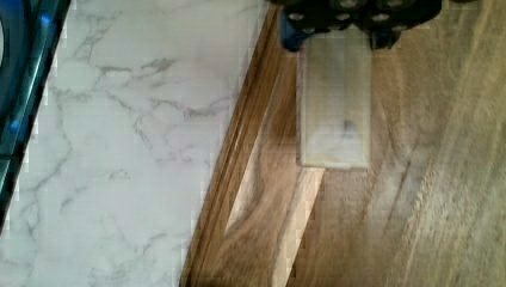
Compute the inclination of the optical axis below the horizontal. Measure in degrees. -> 78°
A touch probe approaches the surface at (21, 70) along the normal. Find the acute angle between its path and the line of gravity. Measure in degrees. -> 18°
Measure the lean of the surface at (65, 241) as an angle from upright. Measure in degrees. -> 90°
